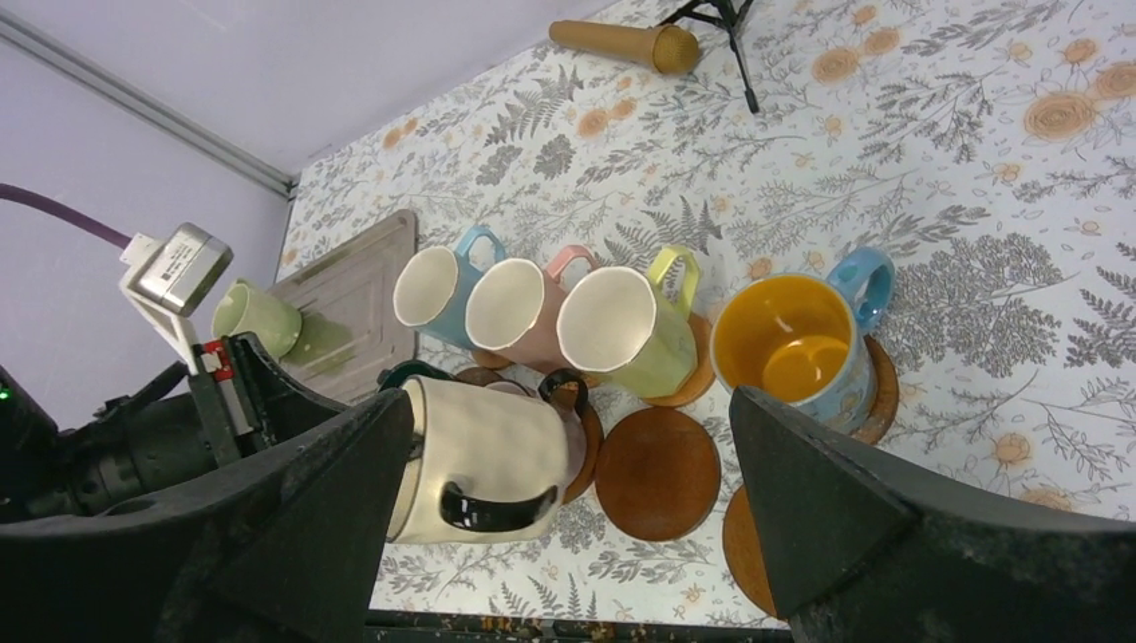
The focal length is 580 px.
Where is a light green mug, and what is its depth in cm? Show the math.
Pixel: (249, 311)
Edges: (218, 302), (294, 343)
Span in pixels = √((294 − 218)² + (343 − 302)²) = 86 px
Actual span ≈ 12.0 cm
Distance = focal length × actual span ÷ span in pixels = 580 × 12.0 ÷ 86 = 80.9 cm
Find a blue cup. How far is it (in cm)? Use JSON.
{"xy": [440, 275], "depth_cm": 55.2}
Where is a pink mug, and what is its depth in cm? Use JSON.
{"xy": [519, 294], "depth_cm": 49.6}
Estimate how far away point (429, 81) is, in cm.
87.2
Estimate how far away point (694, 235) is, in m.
0.550
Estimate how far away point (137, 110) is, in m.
0.882
